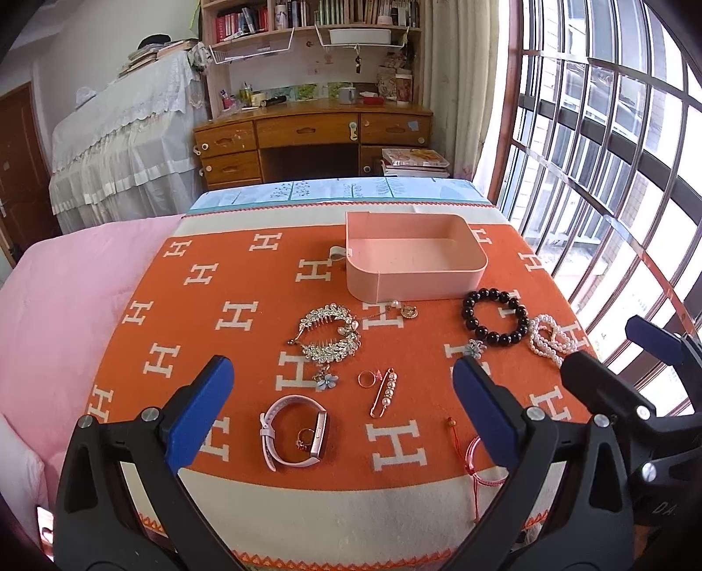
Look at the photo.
Question: What is the Euclidean distance between the gold pendant located at (408, 311) and the silver hair comb located at (327, 334)? Give it in centimeters. A rough figure will do.
Answer: Around 9 cm.

Question: If you measured straight from the orange blanket located at (220, 334) to the empty pink box located at (415, 259) with a ruler, what would you get? Give it in centimeters. A rough figure will do.
Answer: 27 cm or so.

Question: How far does the camera sit from the spot at (351, 428)? Give it in centimeters. A rough figure will do.
Answer: Roughly 21 cm from the viewpoint.

Question: Along the viewing direction, how far away is the spot at (206, 71)? Give it in centimeters. A rough figure will do.
Answer: Around 104 cm.

